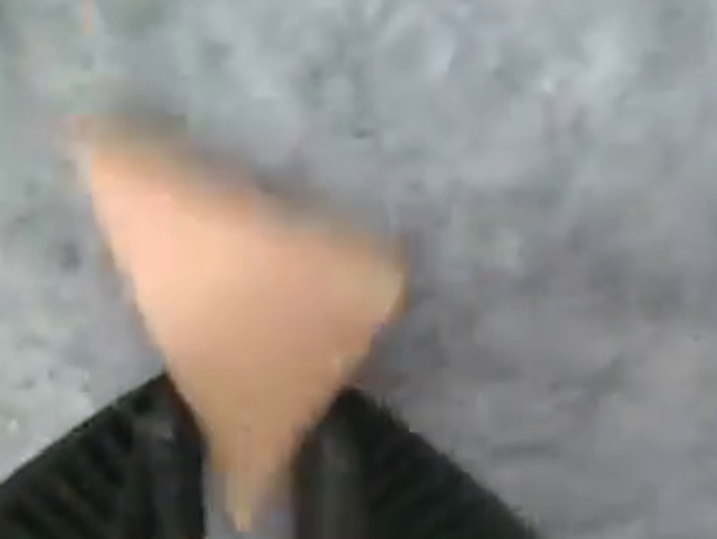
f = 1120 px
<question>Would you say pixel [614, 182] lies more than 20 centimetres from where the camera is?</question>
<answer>no</answer>
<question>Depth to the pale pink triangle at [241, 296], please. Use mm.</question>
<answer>around 102 millimetres</answer>
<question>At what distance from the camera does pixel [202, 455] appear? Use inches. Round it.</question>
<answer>around 4 inches</answer>
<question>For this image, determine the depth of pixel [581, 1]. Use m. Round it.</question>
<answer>around 0.10 metres</answer>
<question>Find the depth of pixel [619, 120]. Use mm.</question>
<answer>around 104 millimetres</answer>
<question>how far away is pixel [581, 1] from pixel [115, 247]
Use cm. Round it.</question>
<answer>around 5 centimetres</answer>
